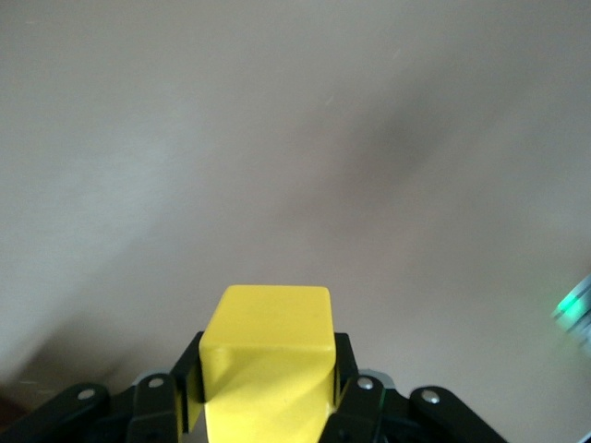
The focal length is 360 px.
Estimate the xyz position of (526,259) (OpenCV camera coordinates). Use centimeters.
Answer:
(33.9, 5.4, 52.4)

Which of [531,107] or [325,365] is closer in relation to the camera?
[325,365]

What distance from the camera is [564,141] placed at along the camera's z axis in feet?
1.583

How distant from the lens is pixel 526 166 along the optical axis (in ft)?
1.592

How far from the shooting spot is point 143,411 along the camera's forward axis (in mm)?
102

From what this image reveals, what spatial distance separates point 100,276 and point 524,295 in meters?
0.607

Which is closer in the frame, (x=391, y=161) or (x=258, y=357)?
(x=258, y=357)

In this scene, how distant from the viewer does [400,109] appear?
1.461ft

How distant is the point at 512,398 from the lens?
591 millimetres

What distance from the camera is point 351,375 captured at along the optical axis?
4.75 inches

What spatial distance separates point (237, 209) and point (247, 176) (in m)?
0.044

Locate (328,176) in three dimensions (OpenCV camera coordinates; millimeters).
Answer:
(39, -59, 457)

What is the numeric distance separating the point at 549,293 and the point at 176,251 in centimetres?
55.5

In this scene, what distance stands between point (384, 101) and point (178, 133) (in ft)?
0.830

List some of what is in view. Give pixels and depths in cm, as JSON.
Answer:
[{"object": "block", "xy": [268, 355], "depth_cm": 12.8}]

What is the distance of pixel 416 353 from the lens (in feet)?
1.783

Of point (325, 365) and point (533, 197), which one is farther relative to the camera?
point (533, 197)

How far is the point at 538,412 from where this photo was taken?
1.989 ft
